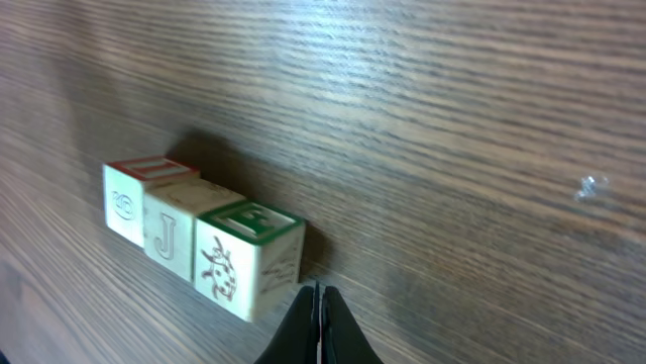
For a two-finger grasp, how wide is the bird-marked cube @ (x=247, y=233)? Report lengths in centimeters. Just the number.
3.9
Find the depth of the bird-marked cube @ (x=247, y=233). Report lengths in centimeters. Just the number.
11.1
